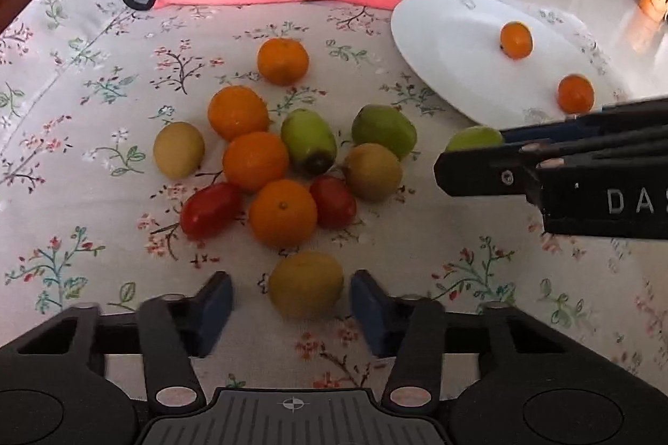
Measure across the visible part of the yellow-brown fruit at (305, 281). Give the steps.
True size ≈ 2.8 cm
Opposite edges: (305, 251), (305, 321)
Apparent size = 321 − 251 = 70 px
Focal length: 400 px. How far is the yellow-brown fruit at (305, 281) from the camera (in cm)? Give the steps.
Depth = focal length × true size ÷ apparent size = 400 × 2.8 ÷ 70 = 16.0 cm
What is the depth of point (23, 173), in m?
0.201
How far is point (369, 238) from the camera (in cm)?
18.7
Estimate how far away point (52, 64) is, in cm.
25.8
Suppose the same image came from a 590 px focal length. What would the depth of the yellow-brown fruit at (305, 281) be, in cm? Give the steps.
Depth = focal length × true size ÷ apparent size = 590 × 2.8 ÷ 70 = 23.6 cm
